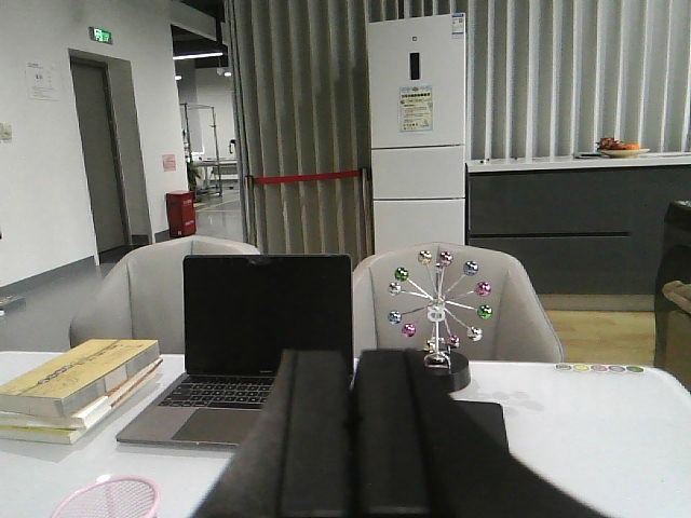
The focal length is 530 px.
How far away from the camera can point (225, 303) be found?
36.22 inches

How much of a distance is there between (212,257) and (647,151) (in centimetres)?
321.6

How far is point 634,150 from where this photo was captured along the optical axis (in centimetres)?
323.0

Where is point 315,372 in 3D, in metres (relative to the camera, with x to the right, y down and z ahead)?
(-0.005, 0.025, 0.106)

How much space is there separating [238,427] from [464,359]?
37.8cm

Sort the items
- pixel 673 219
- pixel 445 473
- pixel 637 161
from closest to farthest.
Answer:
pixel 445 473
pixel 673 219
pixel 637 161

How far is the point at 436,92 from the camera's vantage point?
10.640 feet

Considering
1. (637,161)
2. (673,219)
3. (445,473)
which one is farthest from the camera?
(637,161)

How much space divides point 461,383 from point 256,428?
0.806 meters

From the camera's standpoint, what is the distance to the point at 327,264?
2.906 ft

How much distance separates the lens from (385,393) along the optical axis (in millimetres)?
102

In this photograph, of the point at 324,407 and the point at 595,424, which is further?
the point at 595,424

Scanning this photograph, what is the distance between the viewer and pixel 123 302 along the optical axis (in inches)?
51.57

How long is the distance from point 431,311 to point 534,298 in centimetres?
30.9

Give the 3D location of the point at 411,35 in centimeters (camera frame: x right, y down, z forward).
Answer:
(41.7, -126.7, 319.8)

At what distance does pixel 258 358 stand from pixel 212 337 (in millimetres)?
91

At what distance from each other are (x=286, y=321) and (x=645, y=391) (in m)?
0.569

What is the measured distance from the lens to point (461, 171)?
10.904 ft

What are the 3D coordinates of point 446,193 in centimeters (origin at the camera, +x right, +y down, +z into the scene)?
(66.2, -33.8, 337.5)

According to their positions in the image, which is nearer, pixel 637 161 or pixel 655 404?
pixel 655 404

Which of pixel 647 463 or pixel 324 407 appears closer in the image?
pixel 324 407

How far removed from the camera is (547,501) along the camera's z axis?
7.2 cm

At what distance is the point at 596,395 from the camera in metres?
0.808
